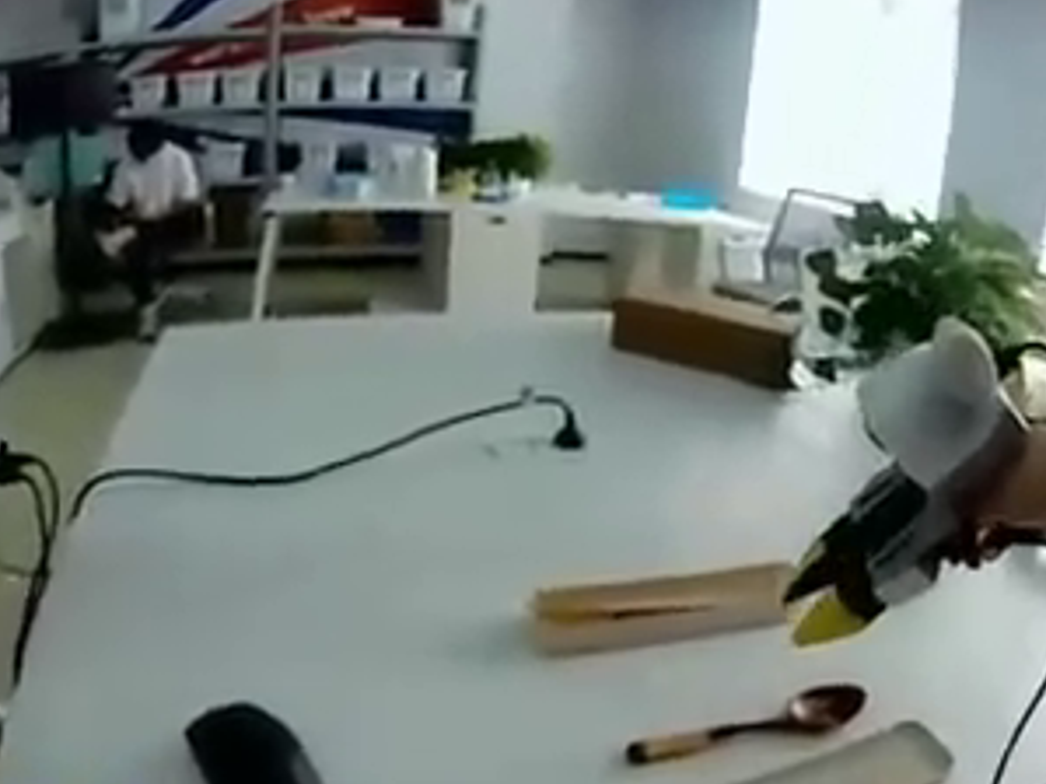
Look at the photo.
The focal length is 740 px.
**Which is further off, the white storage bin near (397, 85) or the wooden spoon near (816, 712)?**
white storage bin

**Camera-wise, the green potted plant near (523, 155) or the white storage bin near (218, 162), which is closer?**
green potted plant

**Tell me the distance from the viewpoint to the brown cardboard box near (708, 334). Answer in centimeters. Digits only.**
115.7

